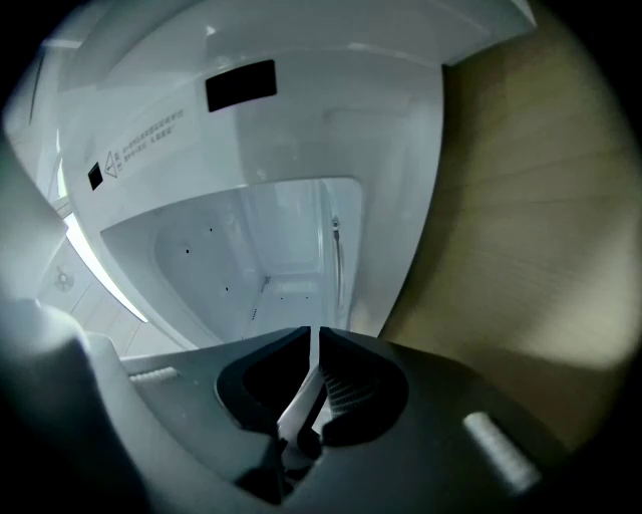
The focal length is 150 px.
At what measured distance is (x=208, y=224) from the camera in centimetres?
22.8

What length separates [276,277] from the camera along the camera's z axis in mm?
449

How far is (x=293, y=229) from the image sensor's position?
376 millimetres

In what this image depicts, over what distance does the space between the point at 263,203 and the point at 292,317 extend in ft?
0.93

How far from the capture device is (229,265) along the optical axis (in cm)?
30.1

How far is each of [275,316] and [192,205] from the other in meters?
0.30

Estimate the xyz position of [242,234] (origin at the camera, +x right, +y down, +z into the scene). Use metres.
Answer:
(-0.188, -0.051, 0.346)

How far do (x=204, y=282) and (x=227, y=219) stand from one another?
139 mm

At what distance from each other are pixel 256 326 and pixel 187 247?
0.24 metres

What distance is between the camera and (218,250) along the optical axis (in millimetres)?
263

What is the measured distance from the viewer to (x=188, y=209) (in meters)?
0.18

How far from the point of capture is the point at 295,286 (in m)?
0.43

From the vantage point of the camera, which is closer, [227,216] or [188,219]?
[188,219]

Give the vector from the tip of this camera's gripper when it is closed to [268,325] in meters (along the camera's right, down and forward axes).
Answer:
(-0.114, 0.116, 0.227)

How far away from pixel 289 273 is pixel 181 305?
0.31m

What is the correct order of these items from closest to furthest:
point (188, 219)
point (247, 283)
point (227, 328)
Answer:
point (188, 219), point (227, 328), point (247, 283)

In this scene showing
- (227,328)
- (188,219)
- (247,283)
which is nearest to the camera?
(188,219)

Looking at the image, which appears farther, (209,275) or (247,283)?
(247,283)

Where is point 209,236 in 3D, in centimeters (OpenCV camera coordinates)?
(-19.6, -3.4, 23.5)

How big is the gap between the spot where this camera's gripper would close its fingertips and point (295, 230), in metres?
0.30

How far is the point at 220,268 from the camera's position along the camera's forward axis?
26.8 cm

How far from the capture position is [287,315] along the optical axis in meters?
0.36

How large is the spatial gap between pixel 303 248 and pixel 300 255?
2.6cm

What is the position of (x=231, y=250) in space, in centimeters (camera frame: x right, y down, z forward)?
(-19.7, -1.1, 31.2)

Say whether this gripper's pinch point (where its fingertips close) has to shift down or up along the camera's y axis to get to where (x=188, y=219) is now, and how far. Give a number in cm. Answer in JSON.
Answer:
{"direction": "up", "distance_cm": 10.7}
